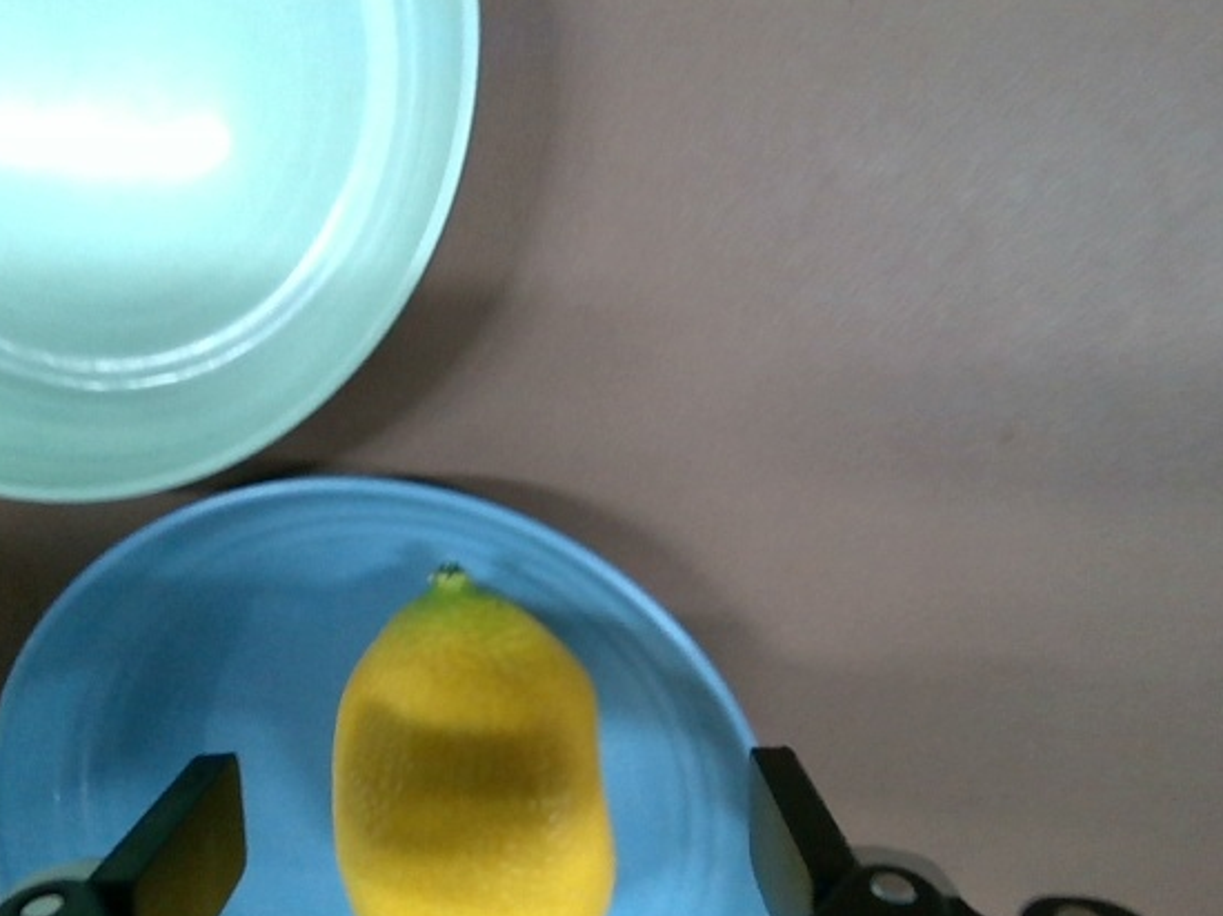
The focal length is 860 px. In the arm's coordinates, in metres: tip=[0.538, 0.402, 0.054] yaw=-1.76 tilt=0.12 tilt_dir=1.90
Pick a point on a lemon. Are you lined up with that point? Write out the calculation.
Lemon: pixel (472, 814)
Going straight down, the gripper lands at: (499, 756)
Offset right in the picture ≈ -0.004 m
Offset up in the picture ≈ -0.009 m
Picture right, in the arm's axes = (cos(yaw), sin(yaw)) = (cos(-1.76), sin(-1.76)) = (-0.188, -0.982)
Picture up, in the arm's axes = (-sin(yaw), cos(yaw)) = (0.982, -0.188)
Move = offset right * picture right + offset up * picture up = -0.004 * (-0.188, -0.982) + (-0.009) * (0.982, -0.188) = (-0.008, 0.006) m
Goal = tip + move = (0.538, 0.402) + (-0.008, 0.006) = (0.530, 0.408) m
Distance to move = sqrt((-0.008)^2 + 0.006^2) = 0.010 m
Lined up (within 0.02 m)? 0.010 < 0.02, so yes
